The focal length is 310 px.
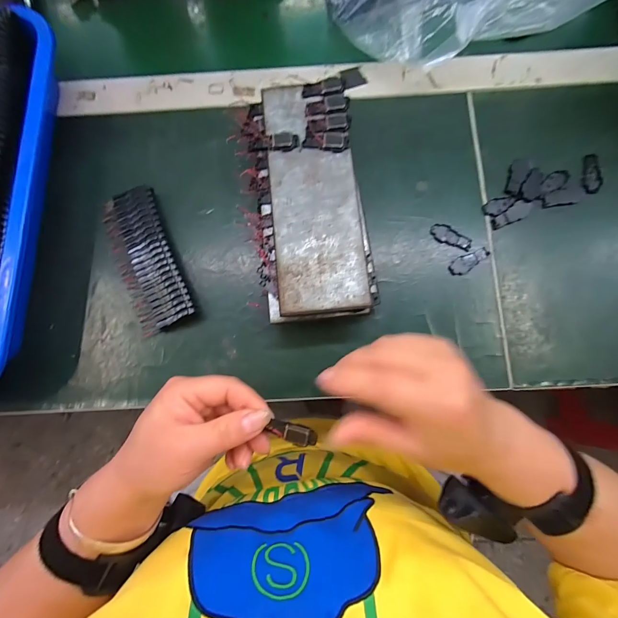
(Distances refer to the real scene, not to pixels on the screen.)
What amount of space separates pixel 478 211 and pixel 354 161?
12.8 centimetres

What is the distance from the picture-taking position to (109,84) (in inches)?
13.09

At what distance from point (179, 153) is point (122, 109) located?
81 millimetres

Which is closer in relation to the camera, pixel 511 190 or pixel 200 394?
pixel 200 394

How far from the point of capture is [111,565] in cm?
22.6

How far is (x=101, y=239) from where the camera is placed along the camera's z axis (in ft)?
1.00

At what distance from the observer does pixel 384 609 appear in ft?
0.60

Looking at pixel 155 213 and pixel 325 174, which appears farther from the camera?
pixel 155 213

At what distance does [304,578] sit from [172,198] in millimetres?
329

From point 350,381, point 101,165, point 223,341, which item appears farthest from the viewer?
point 101,165

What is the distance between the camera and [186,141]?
1.048 feet

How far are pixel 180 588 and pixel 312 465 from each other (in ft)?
0.49

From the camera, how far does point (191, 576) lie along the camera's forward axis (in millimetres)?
198

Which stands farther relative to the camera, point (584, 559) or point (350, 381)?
point (584, 559)

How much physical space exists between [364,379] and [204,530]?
0.546 ft

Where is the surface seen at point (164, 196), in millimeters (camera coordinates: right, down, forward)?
(-142, -111, 309)

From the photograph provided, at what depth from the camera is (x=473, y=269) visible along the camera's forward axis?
292mm

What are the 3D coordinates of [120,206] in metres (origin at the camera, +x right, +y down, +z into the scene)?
(-0.176, -0.096, 0.295)

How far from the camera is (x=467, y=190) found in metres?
0.30

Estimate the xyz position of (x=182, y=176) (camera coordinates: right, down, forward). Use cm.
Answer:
(-12.6, -13.3, 31.3)

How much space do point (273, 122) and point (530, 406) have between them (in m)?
1.13

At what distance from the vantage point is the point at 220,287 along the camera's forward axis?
292 mm

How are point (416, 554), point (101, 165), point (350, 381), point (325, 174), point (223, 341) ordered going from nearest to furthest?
point (350, 381) < point (416, 554) < point (325, 174) < point (223, 341) < point (101, 165)
